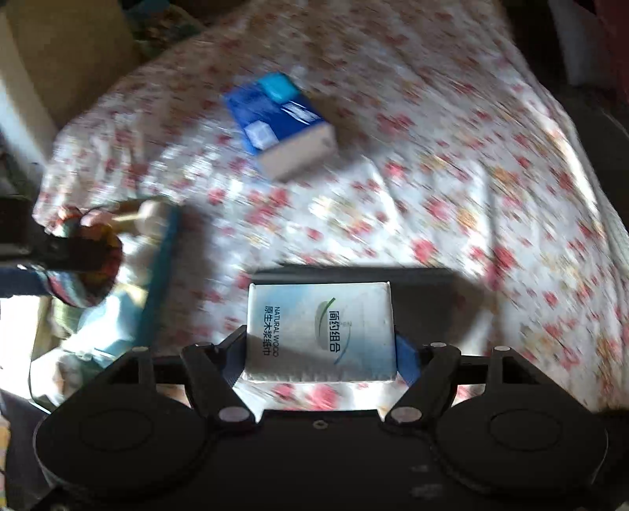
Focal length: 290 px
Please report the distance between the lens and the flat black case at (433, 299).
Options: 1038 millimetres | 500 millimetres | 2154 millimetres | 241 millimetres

241 millimetres

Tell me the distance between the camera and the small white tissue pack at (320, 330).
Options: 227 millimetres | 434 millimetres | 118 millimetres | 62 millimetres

118 millimetres

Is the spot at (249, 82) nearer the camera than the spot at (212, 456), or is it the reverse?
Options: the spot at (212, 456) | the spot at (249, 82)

the spot at (212, 456)

